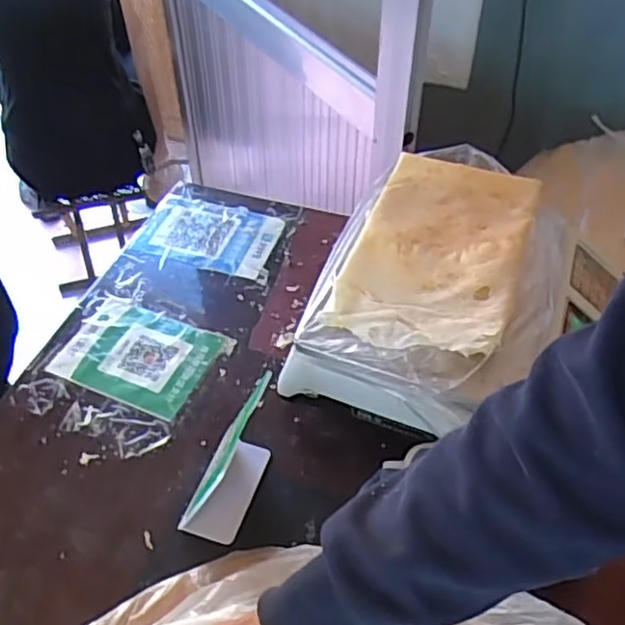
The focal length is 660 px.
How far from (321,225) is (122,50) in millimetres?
1097

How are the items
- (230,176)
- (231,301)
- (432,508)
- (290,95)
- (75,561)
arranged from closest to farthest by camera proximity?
(432,508), (75,561), (231,301), (290,95), (230,176)

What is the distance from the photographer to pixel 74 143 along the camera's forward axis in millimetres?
1648

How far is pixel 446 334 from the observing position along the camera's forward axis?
62.6 cm

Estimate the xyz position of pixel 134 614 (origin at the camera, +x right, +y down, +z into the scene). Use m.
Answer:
(-0.154, 0.262, 0.573)

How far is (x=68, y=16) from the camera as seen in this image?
5.190ft

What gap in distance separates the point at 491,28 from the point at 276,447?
102.7cm

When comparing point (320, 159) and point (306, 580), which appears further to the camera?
point (320, 159)

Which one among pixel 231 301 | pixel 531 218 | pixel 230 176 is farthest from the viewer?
pixel 230 176

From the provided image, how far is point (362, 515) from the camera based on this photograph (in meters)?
0.421

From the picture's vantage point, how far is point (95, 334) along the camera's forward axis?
81.2 centimetres

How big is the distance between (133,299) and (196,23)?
3.042 ft

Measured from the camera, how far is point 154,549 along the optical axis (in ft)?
2.090

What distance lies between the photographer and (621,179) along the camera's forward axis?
1177 millimetres

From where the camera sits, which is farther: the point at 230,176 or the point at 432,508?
the point at 230,176

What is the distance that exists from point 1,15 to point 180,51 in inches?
16.04

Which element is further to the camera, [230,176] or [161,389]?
[230,176]

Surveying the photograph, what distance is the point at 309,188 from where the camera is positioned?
212.0 cm

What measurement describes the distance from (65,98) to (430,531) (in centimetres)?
151.9

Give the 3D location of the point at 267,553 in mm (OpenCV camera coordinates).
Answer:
(-42, 224, 617)

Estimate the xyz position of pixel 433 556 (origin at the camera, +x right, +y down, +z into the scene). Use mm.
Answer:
(70, 141, 382)

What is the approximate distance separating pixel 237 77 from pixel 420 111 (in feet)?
1.642

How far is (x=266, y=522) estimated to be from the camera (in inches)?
26.06
